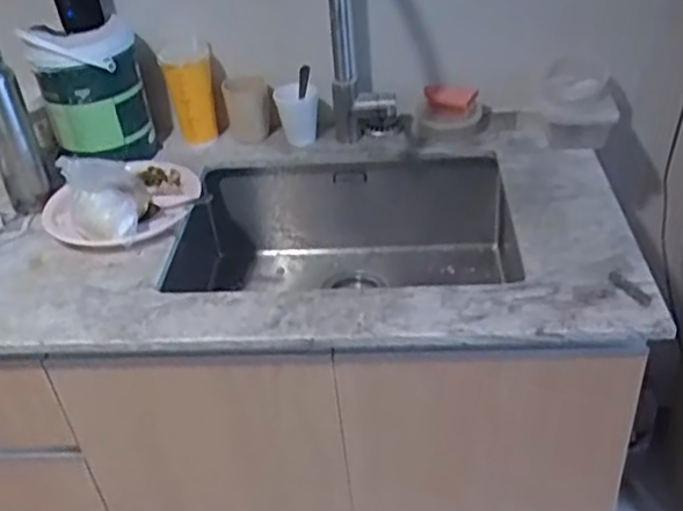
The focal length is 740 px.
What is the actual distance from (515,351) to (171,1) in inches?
32.18

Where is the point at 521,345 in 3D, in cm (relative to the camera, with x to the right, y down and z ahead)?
(21.8, 11.0, 90.5)

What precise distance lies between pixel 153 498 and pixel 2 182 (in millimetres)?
571

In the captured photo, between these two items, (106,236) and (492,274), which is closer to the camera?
(106,236)

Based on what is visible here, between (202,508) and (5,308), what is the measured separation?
1.556 ft

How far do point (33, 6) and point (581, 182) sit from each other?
0.928 meters

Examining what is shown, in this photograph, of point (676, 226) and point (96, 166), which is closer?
point (96, 166)

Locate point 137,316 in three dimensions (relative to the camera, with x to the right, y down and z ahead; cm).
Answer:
(-26.1, 7.8, 94.5)

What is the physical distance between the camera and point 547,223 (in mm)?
1080

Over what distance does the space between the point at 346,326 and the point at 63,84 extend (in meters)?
0.619

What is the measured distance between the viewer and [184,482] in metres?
1.166

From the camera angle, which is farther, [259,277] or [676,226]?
[676,226]

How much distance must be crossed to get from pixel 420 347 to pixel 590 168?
20.05 inches

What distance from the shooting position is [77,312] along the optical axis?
955 mm

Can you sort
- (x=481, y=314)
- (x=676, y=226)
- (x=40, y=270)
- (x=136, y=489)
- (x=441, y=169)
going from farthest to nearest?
(x=676, y=226) > (x=441, y=169) > (x=136, y=489) > (x=40, y=270) > (x=481, y=314)

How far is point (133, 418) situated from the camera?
104.9cm

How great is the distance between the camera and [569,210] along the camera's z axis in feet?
3.624

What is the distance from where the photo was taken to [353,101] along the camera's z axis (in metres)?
1.248

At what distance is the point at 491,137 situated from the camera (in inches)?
48.23

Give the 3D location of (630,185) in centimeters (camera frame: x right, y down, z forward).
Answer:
(55.0, -13.2, 142.4)

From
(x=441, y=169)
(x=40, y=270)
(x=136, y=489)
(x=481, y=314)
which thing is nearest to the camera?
(x=481, y=314)

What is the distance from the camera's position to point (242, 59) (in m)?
1.298

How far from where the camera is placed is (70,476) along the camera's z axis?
113.1 cm
